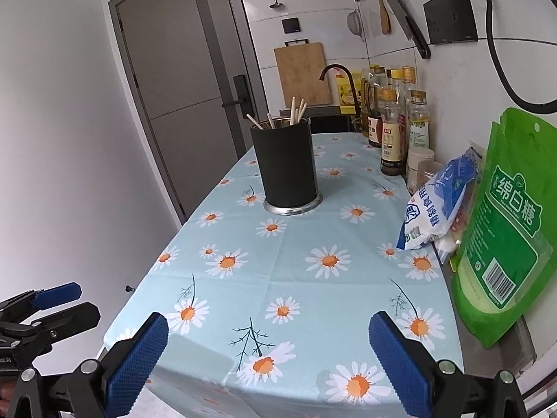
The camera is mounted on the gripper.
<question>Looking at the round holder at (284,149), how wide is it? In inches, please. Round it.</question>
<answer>4</answer>
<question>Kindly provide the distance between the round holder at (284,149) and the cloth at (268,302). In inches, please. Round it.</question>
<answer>10</answer>
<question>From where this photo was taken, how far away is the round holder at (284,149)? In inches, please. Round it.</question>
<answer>15</answer>
